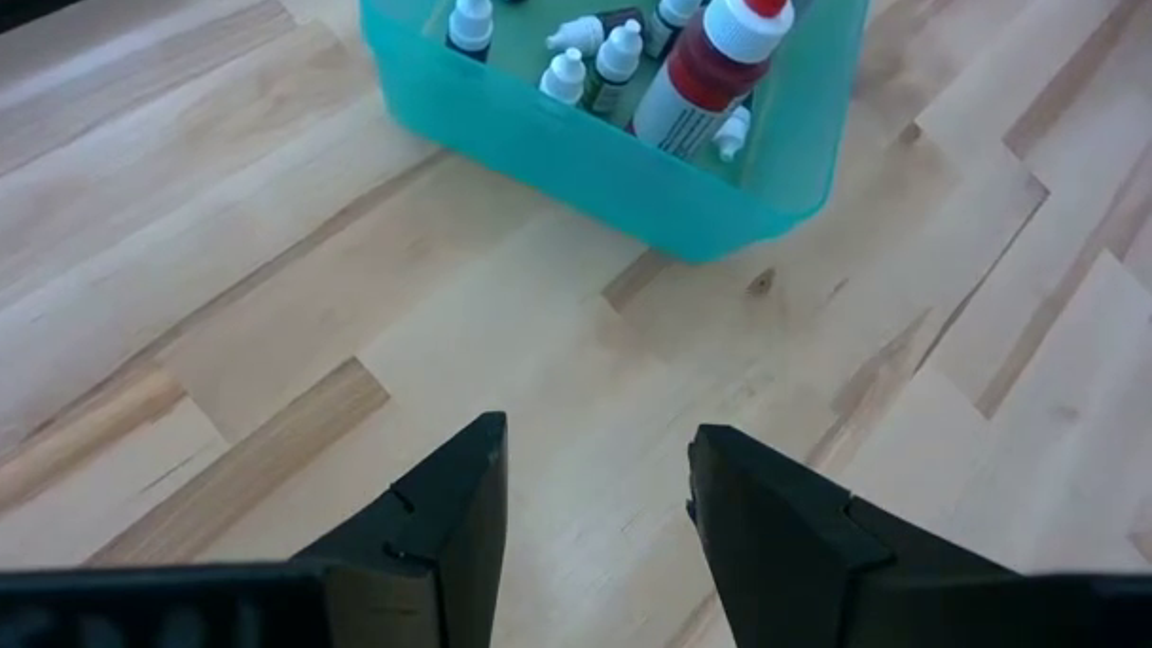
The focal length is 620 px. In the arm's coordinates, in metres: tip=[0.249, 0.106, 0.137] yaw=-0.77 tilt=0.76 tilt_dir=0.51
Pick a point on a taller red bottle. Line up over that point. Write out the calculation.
Taller red bottle: pixel (709, 65)
Going straight down, the gripper lands at: (483, 512)
Error right in the picture ≈ 0.061 m
Error up in the picture ≈ 0.147 m
Picture right, in the arm's axes = (cos(yaw), sin(yaw)) = (cos(-0.77), sin(-0.77)) = (0.718, -0.696)
Picture up, in the arm's axes = (-sin(yaw), cos(yaw)) = (0.696, 0.718)
Move = error right × picture right + error up × picture up = 0.061 × (0.718, -0.696) + 0.147 × (0.696, 0.718) = (0.146, 0.063) m
New position = tip + move = (0.249, 0.106) + (0.146, 0.063) = (0.395, 0.169) m
Length of the move = √(0.146² + 0.063²) = 0.159 m
Lined up before moving (within 0.02 m)? 0.159 ≥ 0.02, so no
